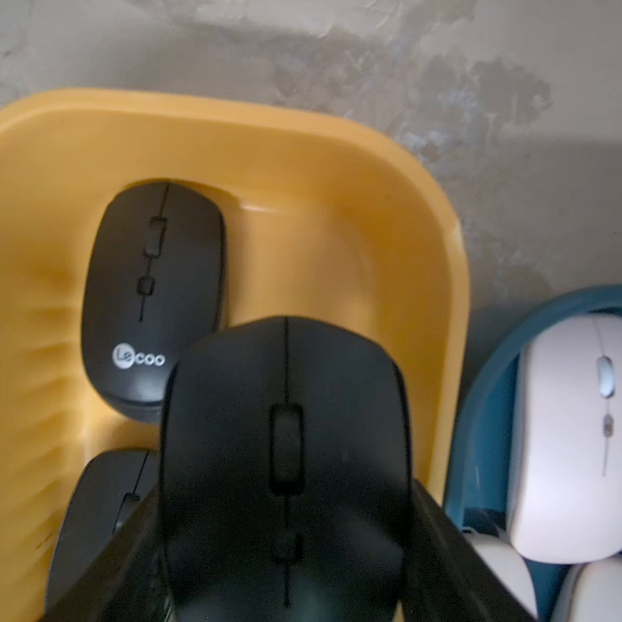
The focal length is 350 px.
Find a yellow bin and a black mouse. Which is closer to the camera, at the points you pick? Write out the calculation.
Yellow bin: at (345, 251), depth ≈ 16.4 cm
Black mouse: at (152, 303), depth ≈ 14.1 cm
Depths: 14.1 < 16.4
Closer: black mouse
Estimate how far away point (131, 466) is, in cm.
15.9
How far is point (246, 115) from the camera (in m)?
0.098
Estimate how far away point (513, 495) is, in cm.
16.2
